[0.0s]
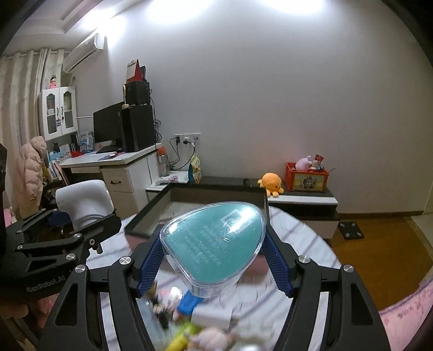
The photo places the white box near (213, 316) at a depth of 0.159 meters.
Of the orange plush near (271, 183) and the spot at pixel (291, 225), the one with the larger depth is the orange plush near (271, 183).
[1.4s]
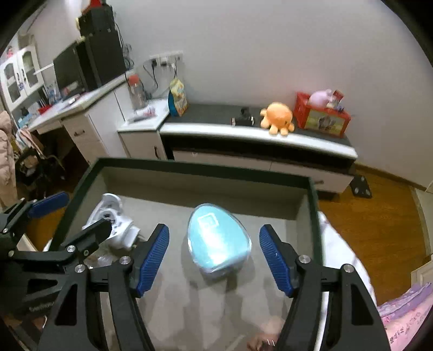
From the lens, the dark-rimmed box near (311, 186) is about 0.149 meters away.
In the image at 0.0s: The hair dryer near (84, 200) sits 0.118 meters from the camera.
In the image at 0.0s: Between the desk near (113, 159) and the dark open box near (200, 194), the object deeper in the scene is the desk.
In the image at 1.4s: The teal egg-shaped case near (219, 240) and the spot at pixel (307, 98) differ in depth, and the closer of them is the teal egg-shaped case near (219, 240).
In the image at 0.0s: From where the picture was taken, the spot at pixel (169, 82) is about 1.212 meters away.
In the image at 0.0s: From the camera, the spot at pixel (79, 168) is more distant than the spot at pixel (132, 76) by 0.152 meters.
